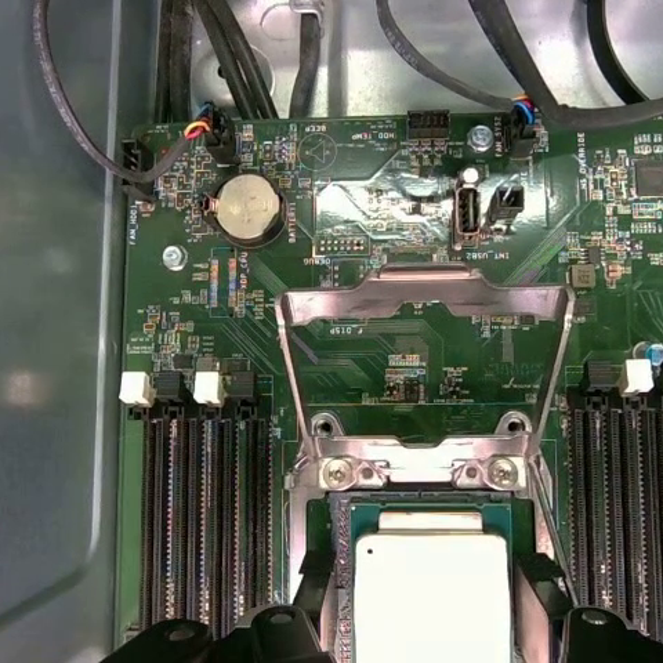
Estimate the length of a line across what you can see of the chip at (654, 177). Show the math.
Actual size ≈ 1.1 cm
Edge pixels: (654, 160), (654, 196)
Size in pixels = 196 − 160 = 36 px
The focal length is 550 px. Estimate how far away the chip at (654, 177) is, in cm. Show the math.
Depth = focal length × actual size ÷ size in pixels = 550 × 1.1 ÷ 36 = 16.8 cm
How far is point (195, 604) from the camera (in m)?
0.157
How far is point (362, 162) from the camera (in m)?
0.169
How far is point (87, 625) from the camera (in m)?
0.150
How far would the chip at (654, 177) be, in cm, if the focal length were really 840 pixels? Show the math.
Depth = focal length × actual size ÷ size in pixels = 840 × 1.1 ÷ 36 = 25.7 cm
